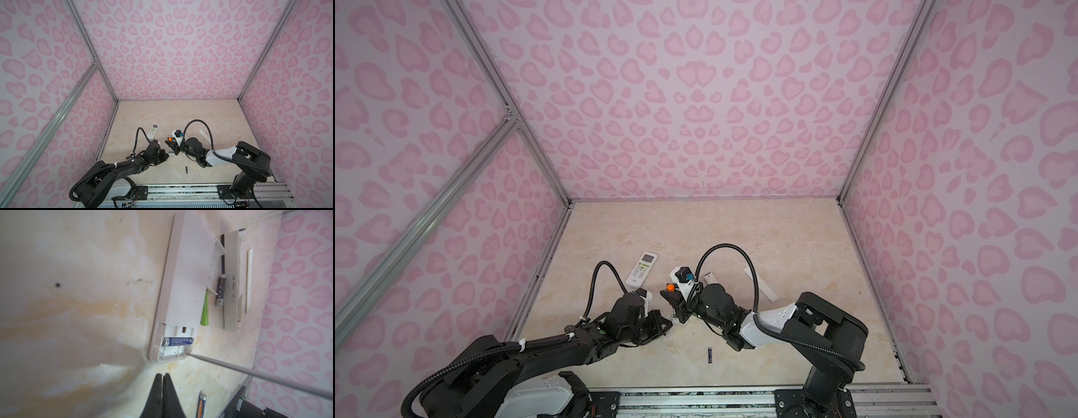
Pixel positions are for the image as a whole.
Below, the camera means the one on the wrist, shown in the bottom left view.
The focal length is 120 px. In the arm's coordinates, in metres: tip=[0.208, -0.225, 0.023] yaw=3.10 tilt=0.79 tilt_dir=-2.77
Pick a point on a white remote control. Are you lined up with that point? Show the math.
White remote control: pixel (181, 282)
Spot straight below the gripper: (148, 370)
Gap right in the picture ≈ 0.024 m
Gap up in the picture ≈ 0.074 m
Picture right, in the arm's axes = (cos(yaw), sin(yaw)) = (cos(3.10), sin(3.10)) = (-0.999, 0.042)
Picture up, in the arm's axes = (-sin(yaw), cos(yaw)) = (-0.042, -0.999)
Move = gap right · picture right + gap up · picture up = 0.024 · (-0.999, 0.042) + 0.074 · (-0.042, -0.999) = (-0.027, -0.073) m
Target = tip + move = (0.208, -0.225) + (-0.027, -0.073) = (0.181, -0.298) m
Length of the move = √((-0.027)² + (-0.073)²) = 0.078 m
Lined up (within 0.02 m)? 0.078 ≥ 0.02, so no
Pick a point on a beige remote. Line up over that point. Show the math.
Beige remote: pixel (232, 282)
Spot straight below the gripper: (148, 370)
Gap right in the picture ≈ 0.146 m
Gap up in the picture ≈ 0.079 m
Picture right, in the arm's axes = (cos(yaw), sin(yaw)) = (cos(3.10), sin(3.10)) = (-0.999, 0.042)
Picture up, in the arm's axes = (-sin(yaw), cos(yaw)) = (-0.042, -0.999)
Move = gap right · picture right + gap up · picture up = 0.146 · (-0.999, 0.042) + 0.079 · (-0.042, -0.999) = (-0.149, -0.073) m
Target = tip + move = (0.208, -0.225) + (-0.149, -0.073) = (0.059, -0.298) m
Length of the move = √((-0.149)² + (-0.073)²) = 0.166 m
Already lined up (within 0.02 m)? 0.166 ≥ 0.02, so no
